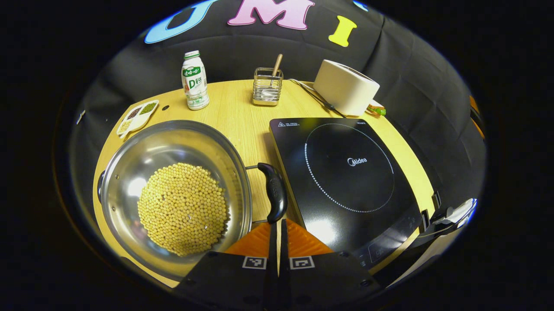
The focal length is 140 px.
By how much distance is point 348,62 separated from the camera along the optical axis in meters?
0.57

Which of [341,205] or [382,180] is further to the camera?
[382,180]

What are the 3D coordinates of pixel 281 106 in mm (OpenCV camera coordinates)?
(14, -175, 381)

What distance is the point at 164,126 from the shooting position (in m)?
0.18

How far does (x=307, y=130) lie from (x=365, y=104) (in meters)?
0.27

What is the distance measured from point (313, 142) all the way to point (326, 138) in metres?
0.03

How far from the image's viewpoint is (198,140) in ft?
0.66

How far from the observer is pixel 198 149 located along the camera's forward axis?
0.687 ft

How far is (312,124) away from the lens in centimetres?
25.5

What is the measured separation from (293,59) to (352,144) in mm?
601

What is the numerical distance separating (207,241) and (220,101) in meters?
0.40

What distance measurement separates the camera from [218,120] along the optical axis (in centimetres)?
31.1

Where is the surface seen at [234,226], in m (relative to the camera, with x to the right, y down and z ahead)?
(-0.058, 0.107, 0.163)

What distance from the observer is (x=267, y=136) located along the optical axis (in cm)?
29.5

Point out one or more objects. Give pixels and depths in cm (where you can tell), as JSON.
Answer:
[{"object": "white toaster", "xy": [344, 86], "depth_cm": 31.9}, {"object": "black induction cooktop", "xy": [346, 172], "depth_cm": 19.3}, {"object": "steel pot", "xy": [130, 172]}, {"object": "wire utensil holder", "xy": [267, 88]}, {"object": "table", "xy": [233, 116], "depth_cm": 32.7}, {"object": "milk bottle", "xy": [194, 82], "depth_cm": 24.9}]

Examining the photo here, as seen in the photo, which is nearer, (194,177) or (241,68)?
(194,177)

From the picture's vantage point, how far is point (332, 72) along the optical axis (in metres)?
0.34
